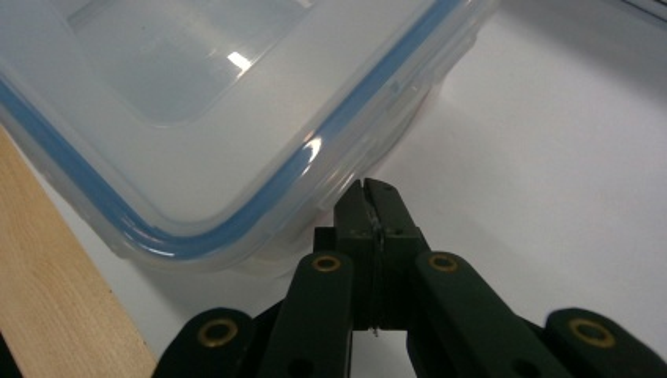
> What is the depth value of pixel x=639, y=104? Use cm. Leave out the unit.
14.1
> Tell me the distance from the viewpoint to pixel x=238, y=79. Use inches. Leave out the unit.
6.6
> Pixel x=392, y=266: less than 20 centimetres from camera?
yep
